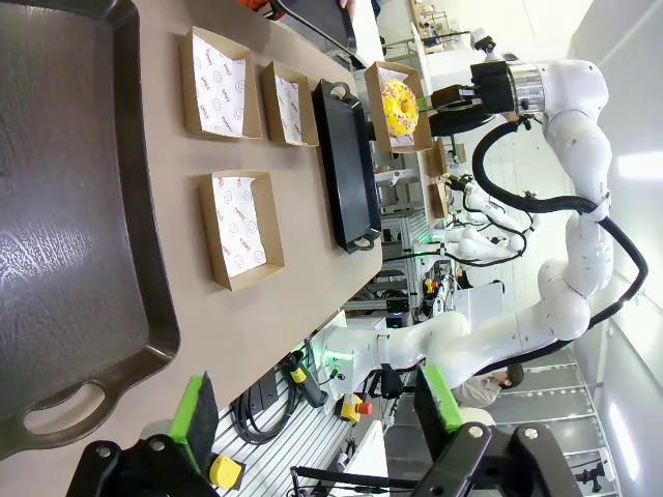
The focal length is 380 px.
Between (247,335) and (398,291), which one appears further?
(398,291)

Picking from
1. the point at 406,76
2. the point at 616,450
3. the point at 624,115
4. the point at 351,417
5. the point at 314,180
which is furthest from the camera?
the point at 616,450

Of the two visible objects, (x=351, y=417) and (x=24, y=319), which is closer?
(x=24, y=319)

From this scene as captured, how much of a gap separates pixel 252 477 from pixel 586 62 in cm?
99.5

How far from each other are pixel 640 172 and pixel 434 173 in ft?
5.90

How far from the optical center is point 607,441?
2723 mm

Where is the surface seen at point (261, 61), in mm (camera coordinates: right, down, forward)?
(-112, -344, 599)

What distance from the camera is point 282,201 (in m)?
0.63

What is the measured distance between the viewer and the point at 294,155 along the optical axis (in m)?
0.69

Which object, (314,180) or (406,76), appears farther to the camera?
(314,180)

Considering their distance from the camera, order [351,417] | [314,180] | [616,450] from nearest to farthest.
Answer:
1. [314,180]
2. [351,417]
3. [616,450]

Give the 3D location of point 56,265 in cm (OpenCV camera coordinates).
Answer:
(-22.5, 0.8, 25.9)

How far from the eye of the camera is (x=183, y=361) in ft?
1.28

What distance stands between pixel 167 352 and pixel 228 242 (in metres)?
0.18

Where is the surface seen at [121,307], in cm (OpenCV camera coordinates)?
(-19.4, 4.9, 32.1)

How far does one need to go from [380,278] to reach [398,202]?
0.60m

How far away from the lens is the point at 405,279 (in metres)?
2.50

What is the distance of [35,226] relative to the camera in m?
0.24

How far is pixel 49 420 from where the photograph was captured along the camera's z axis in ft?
0.75

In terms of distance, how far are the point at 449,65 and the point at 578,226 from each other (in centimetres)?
376.3

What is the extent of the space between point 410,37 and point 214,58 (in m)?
4.00

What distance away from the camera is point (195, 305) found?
1.371ft

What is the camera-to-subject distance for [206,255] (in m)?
0.45
